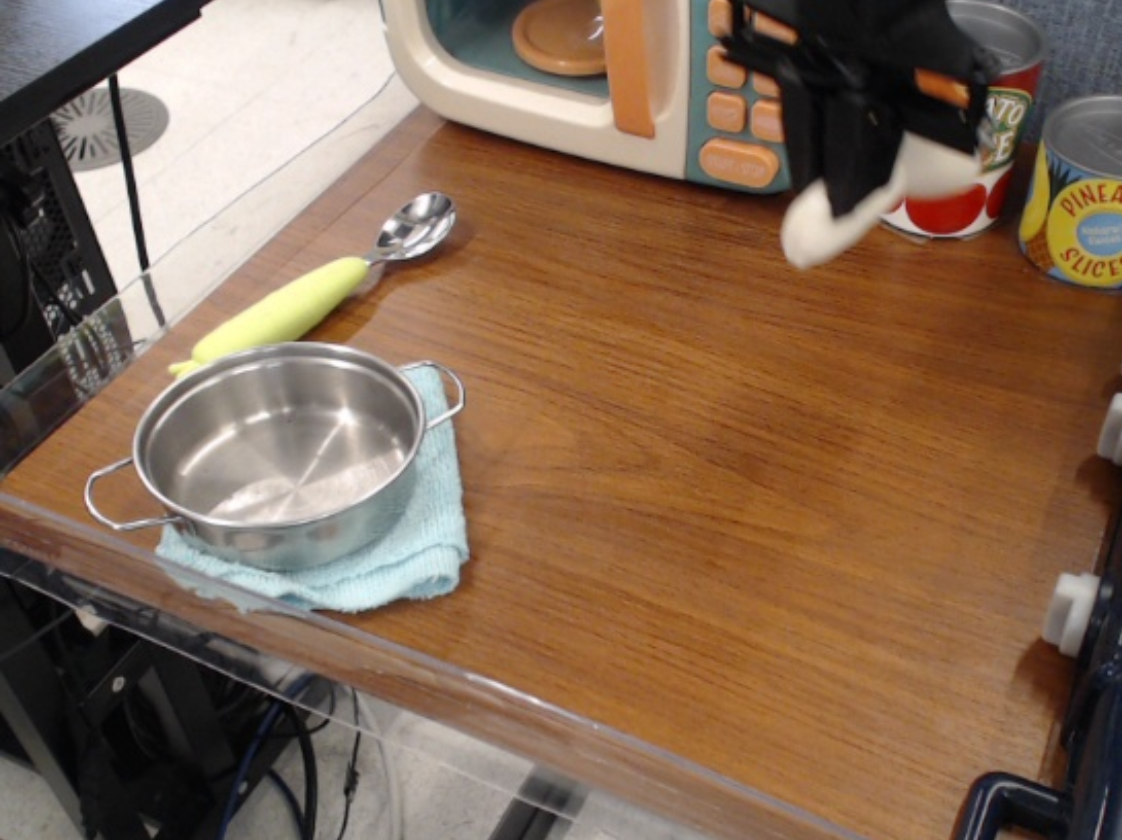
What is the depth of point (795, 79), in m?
0.396
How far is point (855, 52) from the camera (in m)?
0.375
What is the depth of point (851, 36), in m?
0.372
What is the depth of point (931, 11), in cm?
38.3
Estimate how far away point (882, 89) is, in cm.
38.3
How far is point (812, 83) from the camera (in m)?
0.397
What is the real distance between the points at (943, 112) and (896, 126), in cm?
1.5
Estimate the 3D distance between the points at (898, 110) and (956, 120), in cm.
1.8
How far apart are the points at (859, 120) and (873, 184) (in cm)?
2.3
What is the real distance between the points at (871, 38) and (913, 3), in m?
0.019
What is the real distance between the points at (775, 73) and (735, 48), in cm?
2.7
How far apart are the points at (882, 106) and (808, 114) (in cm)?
3.1
